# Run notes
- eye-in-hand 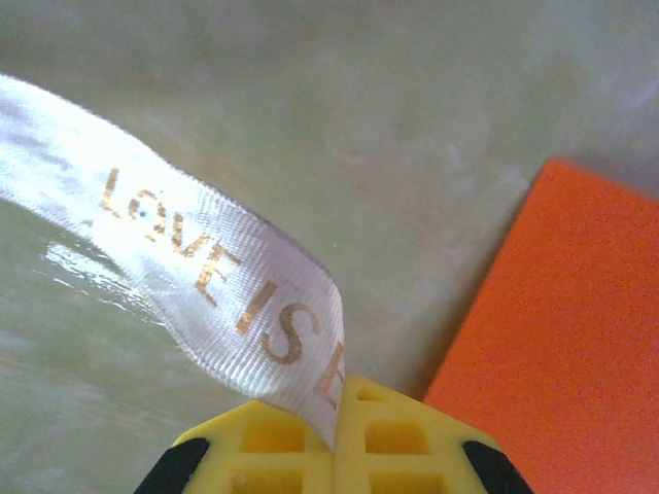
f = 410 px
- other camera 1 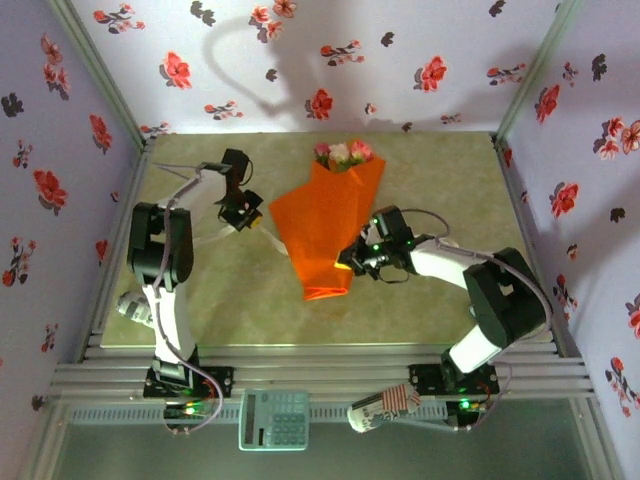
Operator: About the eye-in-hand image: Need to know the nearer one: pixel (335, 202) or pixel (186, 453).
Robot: Pixel (186, 453).
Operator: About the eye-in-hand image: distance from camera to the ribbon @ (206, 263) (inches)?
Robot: 2.3 inches.
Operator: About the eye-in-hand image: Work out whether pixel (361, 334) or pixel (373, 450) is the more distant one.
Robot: Pixel (361, 334).
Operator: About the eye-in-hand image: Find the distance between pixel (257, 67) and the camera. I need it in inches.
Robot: 3.4 inches.
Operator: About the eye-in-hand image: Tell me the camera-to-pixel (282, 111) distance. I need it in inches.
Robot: 3.6 inches.
